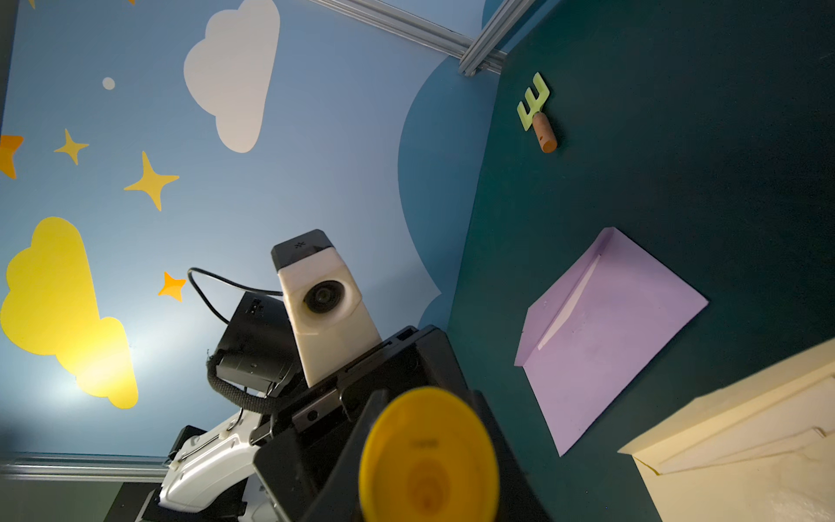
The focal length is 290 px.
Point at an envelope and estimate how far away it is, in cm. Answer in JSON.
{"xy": [613, 310], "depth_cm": 29.9}
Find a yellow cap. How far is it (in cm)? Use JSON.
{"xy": [430, 493], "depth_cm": 6.5}
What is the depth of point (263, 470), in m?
0.077
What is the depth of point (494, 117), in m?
0.675
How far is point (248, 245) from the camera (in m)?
0.616
